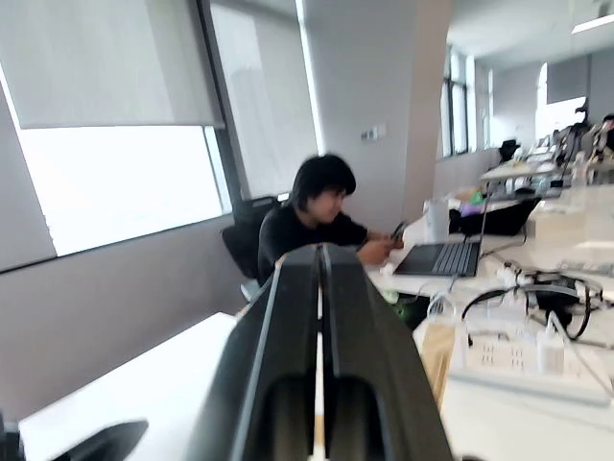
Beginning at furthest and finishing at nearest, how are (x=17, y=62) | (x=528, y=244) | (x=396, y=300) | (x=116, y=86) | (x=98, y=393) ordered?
(x=116, y=86) → (x=17, y=62) → (x=528, y=244) → (x=396, y=300) → (x=98, y=393)

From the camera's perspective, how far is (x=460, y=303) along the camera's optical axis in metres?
0.689

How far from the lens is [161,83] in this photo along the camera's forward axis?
1717mm

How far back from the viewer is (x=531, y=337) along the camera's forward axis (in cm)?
53.2

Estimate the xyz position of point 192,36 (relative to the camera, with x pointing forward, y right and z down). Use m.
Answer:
(1.835, -0.761, -1.300)

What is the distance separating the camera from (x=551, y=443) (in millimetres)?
337

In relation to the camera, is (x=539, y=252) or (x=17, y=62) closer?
(x=539, y=252)

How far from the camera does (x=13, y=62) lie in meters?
1.235

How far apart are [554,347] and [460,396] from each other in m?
0.144

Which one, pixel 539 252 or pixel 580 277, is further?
pixel 539 252

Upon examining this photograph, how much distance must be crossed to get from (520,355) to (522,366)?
0.027 metres

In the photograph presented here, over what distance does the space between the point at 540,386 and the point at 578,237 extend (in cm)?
82.5

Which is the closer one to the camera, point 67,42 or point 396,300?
point 396,300

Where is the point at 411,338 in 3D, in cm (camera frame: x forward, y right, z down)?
(6.5, 2.2, 2.1)

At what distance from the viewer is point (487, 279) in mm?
799

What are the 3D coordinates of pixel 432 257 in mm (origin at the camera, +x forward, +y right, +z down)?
(1021, 418, 50)

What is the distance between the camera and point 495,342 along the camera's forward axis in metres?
0.501

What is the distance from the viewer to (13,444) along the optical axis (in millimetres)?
194

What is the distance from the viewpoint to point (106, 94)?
1.512 m

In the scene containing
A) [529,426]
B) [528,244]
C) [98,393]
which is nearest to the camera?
[529,426]

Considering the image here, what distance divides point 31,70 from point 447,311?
1.937 meters

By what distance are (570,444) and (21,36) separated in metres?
2.163

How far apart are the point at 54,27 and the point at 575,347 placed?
220.1 centimetres
